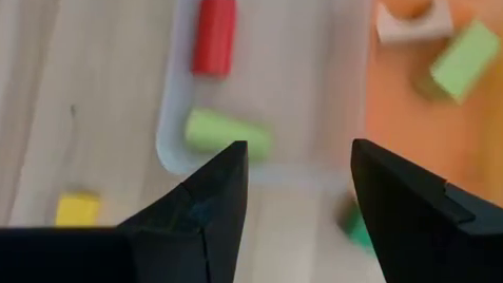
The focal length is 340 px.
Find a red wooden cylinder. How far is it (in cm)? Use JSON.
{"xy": [212, 61], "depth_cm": 25.1}
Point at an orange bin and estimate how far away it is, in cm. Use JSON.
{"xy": [481, 143], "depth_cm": 28.2}
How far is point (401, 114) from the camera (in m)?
0.286
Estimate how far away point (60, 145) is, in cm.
26.4
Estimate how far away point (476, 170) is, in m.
0.281
